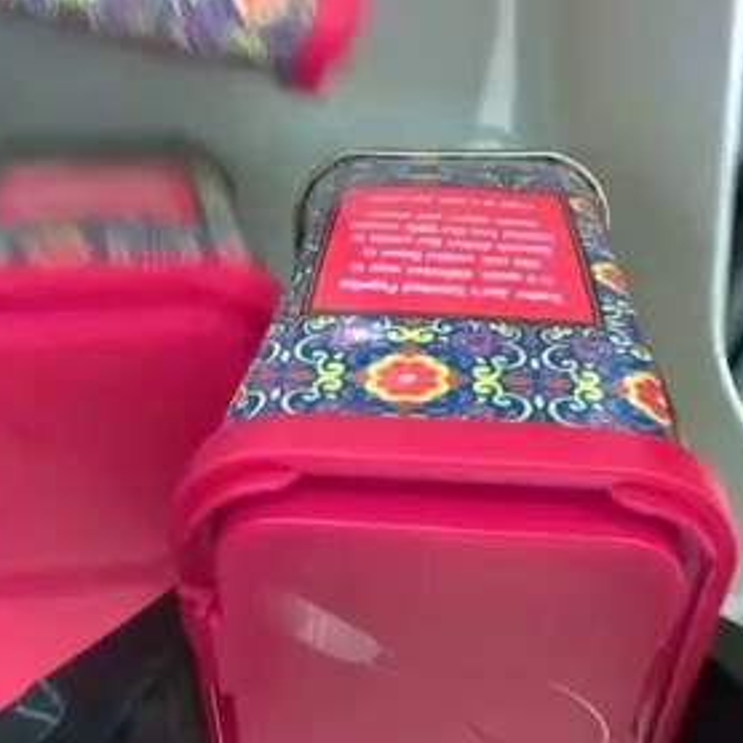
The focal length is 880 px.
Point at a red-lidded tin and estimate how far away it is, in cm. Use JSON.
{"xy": [458, 538], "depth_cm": 7.1}
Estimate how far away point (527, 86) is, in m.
0.160
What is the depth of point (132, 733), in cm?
6.8
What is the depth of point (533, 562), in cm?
7.2
